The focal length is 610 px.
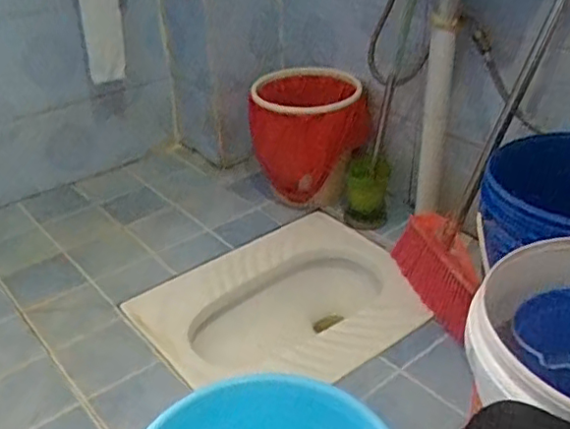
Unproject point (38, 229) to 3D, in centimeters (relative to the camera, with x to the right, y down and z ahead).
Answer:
(-56.0, 3.5, 138.5)

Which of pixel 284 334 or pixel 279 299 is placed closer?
pixel 284 334

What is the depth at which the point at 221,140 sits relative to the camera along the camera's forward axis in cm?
155.6

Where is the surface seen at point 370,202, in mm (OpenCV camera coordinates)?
(197, -28, 1413)

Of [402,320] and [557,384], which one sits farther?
[402,320]

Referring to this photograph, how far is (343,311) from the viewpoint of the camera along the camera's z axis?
136.5cm

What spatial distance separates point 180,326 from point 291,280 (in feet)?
0.986

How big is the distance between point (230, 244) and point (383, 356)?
0.464 meters

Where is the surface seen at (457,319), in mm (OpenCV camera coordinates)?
(320, 194, 1131)

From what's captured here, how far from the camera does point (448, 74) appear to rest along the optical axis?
45.40 inches

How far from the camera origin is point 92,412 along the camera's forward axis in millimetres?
972

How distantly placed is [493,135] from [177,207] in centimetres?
81.1

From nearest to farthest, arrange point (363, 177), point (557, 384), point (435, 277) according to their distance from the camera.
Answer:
point (557, 384) < point (435, 277) < point (363, 177)

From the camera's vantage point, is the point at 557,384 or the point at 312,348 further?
the point at 312,348

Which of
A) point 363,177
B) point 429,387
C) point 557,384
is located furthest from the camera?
point 363,177

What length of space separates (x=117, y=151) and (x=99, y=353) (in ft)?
2.298

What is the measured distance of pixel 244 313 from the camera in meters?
1.199

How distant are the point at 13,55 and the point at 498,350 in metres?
1.207

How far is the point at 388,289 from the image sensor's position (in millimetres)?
1340

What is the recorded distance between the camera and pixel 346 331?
3.703 ft

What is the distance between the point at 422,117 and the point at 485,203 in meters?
0.495

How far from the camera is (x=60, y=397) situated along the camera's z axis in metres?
0.998

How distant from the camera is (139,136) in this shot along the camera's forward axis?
5.321 feet
